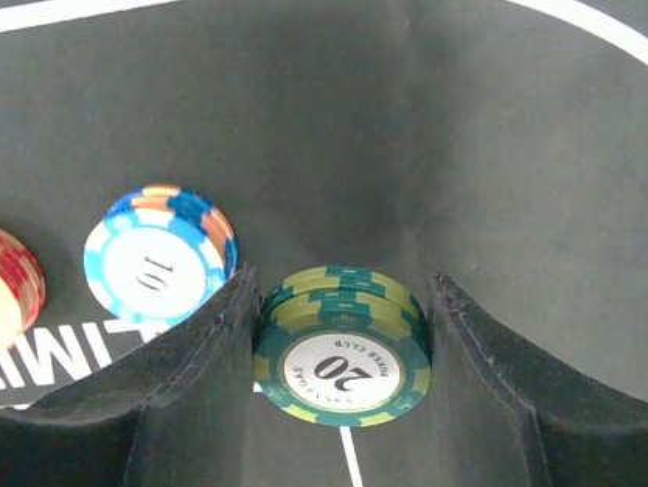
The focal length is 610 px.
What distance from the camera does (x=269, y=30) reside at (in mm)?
150

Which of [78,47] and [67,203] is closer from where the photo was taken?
[78,47]

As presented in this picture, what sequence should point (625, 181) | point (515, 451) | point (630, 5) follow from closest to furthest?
point (515, 451)
point (630, 5)
point (625, 181)

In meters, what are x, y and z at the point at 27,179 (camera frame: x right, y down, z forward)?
(-0.084, -0.018, 0.176)

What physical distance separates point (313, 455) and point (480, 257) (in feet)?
0.320

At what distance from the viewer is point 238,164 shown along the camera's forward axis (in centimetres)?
16.9

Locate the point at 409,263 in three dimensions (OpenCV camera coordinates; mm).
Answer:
(25, 6, 181)

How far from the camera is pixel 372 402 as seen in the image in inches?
5.53

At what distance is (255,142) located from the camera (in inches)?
6.51

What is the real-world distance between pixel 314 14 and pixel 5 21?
0.258 feet

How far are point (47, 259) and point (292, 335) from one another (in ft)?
0.323

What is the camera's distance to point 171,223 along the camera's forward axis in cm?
16.5

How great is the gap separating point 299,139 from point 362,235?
3.4 centimetres

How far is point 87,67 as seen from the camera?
0.158 meters

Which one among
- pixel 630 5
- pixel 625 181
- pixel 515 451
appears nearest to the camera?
pixel 515 451

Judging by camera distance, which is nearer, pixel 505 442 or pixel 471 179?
pixel 505 442

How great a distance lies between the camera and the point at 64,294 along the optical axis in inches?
7.66

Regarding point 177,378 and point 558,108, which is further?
point 558,108

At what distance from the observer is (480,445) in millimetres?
90

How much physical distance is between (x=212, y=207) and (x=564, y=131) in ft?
0.324

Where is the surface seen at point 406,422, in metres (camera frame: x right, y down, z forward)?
(0.028, 0.061, 0.211)

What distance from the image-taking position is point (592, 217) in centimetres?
16.9
